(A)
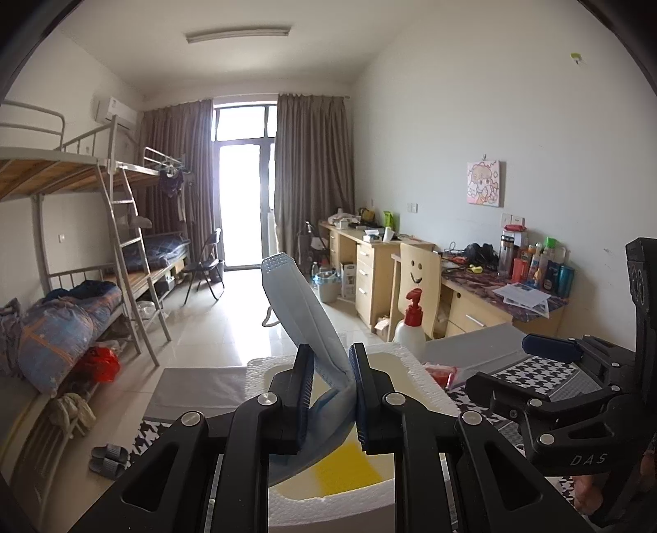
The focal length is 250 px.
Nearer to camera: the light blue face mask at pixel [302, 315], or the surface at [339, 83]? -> The light blue face mask at pixel [302, 315]
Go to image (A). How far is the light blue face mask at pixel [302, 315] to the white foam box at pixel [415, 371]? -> 0.6 feet
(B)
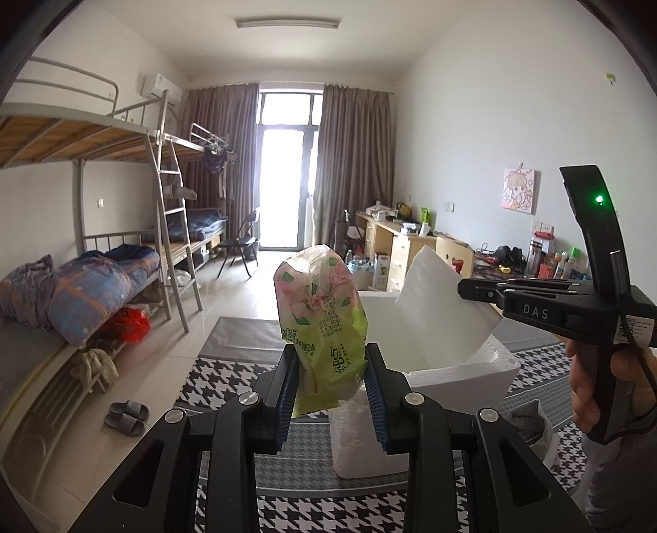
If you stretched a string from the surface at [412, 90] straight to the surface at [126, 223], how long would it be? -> 13.3 feet
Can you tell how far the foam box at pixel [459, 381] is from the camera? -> 0.6 feet
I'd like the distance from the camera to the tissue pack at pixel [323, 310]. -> 0.4 feet
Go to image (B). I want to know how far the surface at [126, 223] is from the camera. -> 7.1 feet
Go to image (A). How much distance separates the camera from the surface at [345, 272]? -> 8.7 feet
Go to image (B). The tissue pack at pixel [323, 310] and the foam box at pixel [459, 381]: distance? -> 0.5 feet
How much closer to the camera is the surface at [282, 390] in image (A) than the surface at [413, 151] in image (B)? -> 9.1 feet
